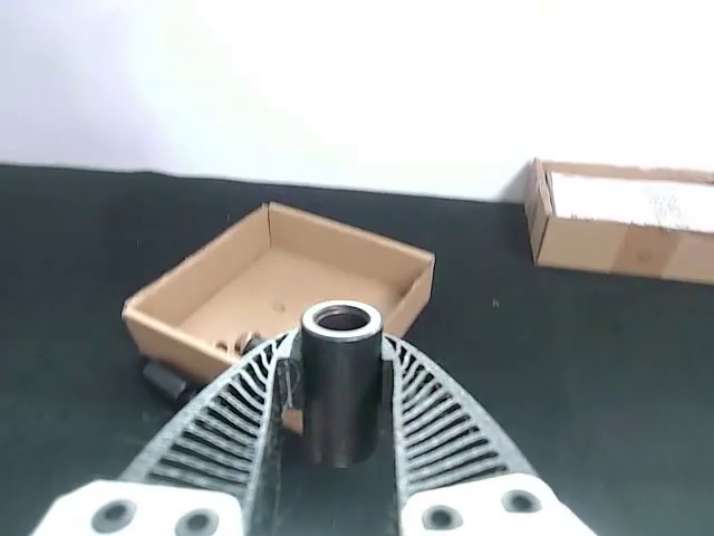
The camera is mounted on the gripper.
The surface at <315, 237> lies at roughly 43 centimetres from the camera.
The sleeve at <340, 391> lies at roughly 12 centimetres from the camera.
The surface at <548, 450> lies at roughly 30 centimetres from the camera.
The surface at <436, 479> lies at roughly 8 centimetres from the camera.
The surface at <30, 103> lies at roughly 57 centimetres from the camera.
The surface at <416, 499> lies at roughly 8 centimetres from the camera.
